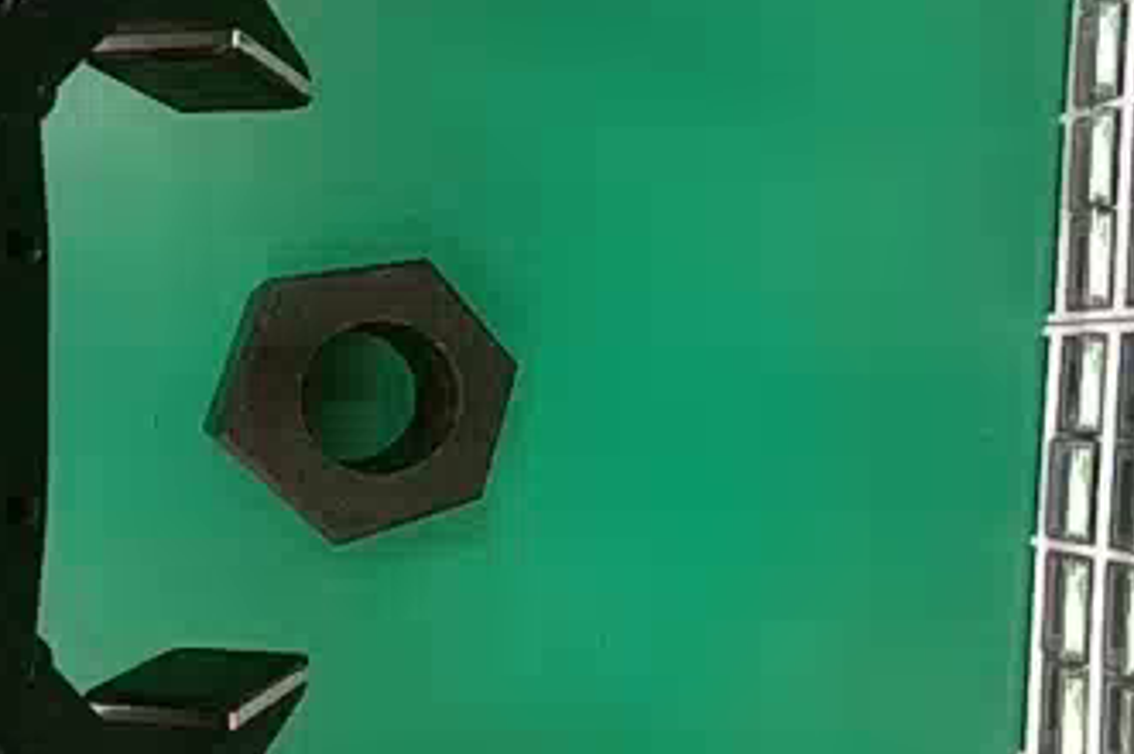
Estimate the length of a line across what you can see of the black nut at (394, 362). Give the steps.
Real size ≈ 8.5 cm
Edge pixels: (278, 491), (457, 293)
Size in pixels = sqrt((457 - 278)^2 + (491 - 293)^2) = 267 px
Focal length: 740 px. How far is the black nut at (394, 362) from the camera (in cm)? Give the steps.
Depth = focal length * real size / size in pixels = 740 * 8.5 / 267 = 23.6 cm
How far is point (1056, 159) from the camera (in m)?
0.580
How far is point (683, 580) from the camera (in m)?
0.374
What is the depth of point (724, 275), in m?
0.390
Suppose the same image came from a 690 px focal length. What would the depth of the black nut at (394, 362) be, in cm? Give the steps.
Depth = focal length * real size / size in pixels = 690 * 8.5 / 267 = 22.0 cm
